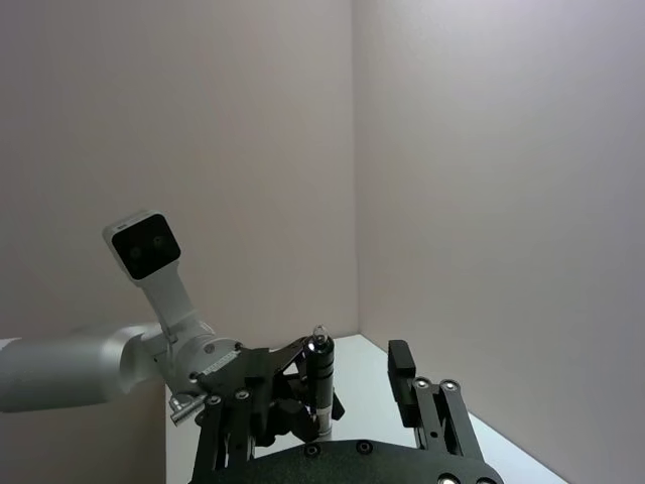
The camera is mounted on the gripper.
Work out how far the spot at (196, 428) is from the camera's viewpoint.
Approximately 0.672 meters
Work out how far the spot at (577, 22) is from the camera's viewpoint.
Approximately 0.438 meters
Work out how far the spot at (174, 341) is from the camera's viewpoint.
Approximately 0.347 meters
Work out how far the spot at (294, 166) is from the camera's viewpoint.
Approximately 0.881 meters
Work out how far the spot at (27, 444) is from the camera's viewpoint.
Approximately 0.782 meters
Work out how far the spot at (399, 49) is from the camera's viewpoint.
Approximately 0.731 meters
